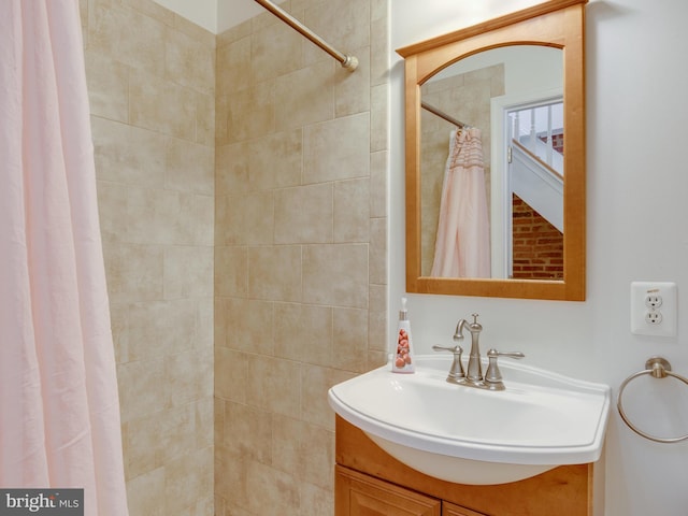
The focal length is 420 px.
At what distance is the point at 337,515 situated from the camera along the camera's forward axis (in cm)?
120

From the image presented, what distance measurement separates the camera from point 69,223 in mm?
665

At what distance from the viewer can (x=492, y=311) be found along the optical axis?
4.15ft

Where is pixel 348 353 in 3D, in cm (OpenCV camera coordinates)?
(2, 35, 156)

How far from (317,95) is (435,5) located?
53cm

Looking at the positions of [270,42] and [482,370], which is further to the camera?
[270,42]

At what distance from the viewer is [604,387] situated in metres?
1.09

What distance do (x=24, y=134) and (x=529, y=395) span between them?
1231 mm

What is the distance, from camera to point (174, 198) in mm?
1868

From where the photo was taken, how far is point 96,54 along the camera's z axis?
1.59m

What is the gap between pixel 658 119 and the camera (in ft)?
3.40

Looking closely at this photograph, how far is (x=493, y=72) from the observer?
4.14 ft

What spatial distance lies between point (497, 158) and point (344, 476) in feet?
3.39

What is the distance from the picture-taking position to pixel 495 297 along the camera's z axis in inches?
49.0

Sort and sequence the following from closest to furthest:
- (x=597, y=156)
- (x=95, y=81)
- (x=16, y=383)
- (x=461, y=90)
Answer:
(x=16, y=383) → (x=597, y=156) → (x=461, y=90) → (x=95, y=81)

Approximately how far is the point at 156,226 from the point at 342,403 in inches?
47.6

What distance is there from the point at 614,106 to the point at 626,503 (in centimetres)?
101

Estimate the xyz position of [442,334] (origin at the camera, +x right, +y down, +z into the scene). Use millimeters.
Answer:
(316, 247, 1354)

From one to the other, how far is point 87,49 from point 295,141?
83 cm

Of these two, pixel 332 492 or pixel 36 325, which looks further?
pixel 332 492

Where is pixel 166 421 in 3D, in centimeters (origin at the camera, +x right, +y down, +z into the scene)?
(-77, 71, 183)

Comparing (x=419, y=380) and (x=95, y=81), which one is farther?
(x=95, y=81)

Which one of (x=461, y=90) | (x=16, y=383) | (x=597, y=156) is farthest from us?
(x=461, y=90)
